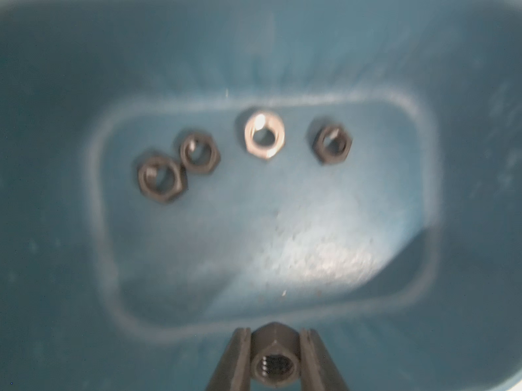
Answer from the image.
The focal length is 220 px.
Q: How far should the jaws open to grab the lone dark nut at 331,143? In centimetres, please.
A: Looks like 2 cm.
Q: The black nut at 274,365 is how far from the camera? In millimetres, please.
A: 91 mm from the camera.
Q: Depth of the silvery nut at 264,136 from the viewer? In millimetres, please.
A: The camera is 134 mm from the silvery nut at 264,136.
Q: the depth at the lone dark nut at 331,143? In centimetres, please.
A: Maybe 14 cm.
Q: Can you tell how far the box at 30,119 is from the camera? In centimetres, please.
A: Estimated at 10 cm.
